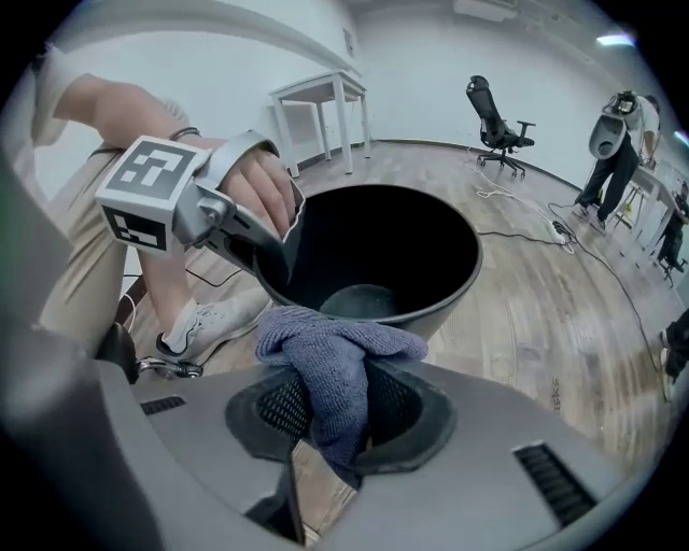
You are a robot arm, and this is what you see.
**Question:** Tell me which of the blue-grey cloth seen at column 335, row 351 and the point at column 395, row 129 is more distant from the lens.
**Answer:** the point at column 395, row 129

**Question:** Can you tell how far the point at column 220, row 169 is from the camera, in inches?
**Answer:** 3.7 inches

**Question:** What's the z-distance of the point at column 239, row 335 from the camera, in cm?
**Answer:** 34.7 centimetres

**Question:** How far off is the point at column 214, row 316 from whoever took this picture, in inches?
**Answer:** 11.7 inches

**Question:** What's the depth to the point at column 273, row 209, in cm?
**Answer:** 13.2 centimetres

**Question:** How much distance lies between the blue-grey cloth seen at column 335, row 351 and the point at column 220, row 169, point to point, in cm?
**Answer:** 14.7 centimetres

